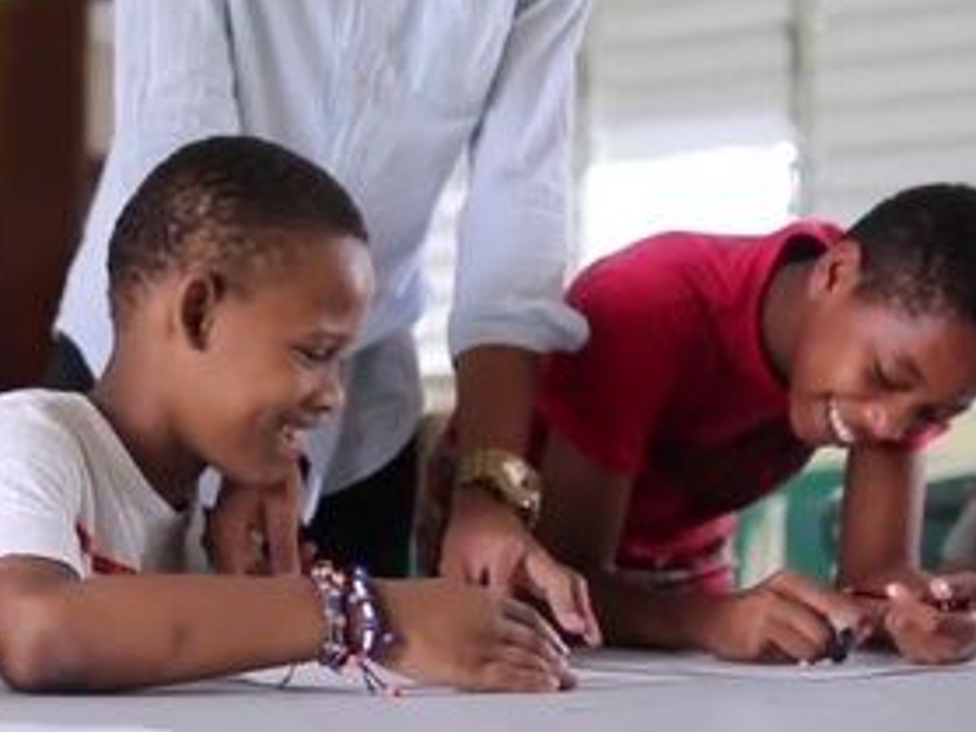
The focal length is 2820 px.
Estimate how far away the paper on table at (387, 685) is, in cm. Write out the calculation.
Endpoints: (235, 677), (654, 685)
Actual size ≈ 21.3 cm
Apparent size = √((654 - 235)² + (685 - 677)²) = 419 px
Distance = focal length × actual size / apparent size = 2820 × 21.3 / 419 = 143.4 cm
